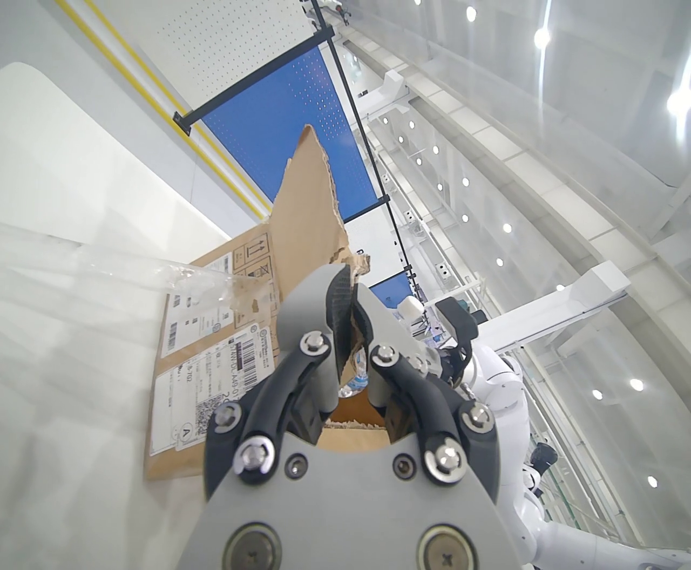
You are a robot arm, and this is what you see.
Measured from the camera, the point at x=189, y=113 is 6 feet away.
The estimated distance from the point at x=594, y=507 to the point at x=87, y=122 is 36 feet.
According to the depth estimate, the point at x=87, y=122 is 1 foot from the camera.
